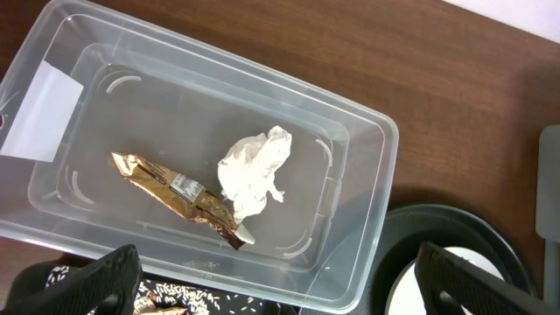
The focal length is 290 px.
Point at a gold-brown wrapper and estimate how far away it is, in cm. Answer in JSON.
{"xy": [178, 191], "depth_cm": 29.7}
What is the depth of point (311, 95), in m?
0.270
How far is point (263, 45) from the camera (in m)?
0.364
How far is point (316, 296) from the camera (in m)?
0.257
